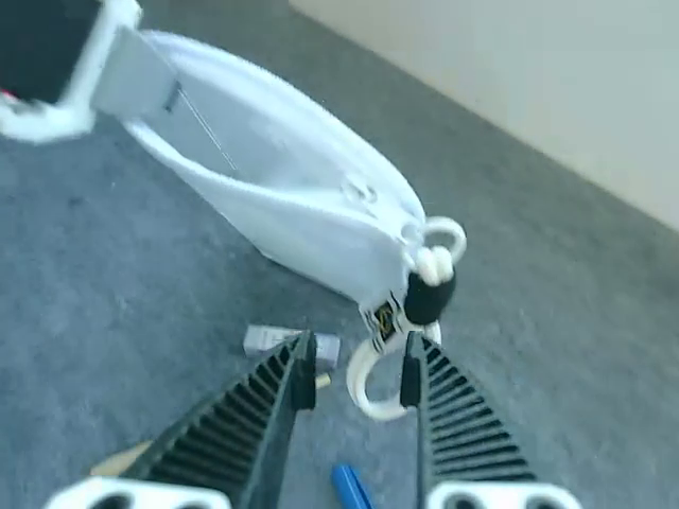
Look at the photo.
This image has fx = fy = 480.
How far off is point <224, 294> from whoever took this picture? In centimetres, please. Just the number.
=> 33.0
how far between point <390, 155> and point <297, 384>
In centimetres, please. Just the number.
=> 34.4
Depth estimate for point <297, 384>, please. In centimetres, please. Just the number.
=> 11.6
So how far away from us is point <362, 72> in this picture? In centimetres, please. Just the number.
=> 51.0
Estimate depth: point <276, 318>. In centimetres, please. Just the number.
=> 32.4
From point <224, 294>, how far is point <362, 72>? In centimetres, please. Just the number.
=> 30.2
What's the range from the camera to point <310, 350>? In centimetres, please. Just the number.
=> 12.3
